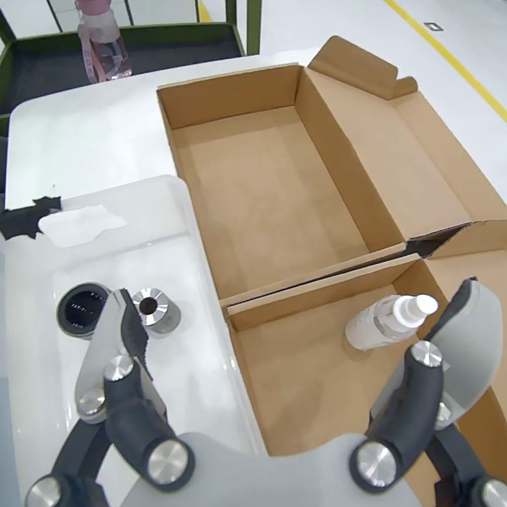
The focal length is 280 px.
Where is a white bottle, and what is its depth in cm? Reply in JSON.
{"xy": [391, 320], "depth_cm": 22.3}
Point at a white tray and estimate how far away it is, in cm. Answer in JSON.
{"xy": [29, 362], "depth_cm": 28.6}
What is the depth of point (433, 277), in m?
0.283
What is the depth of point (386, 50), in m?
1.612
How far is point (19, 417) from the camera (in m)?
0.266
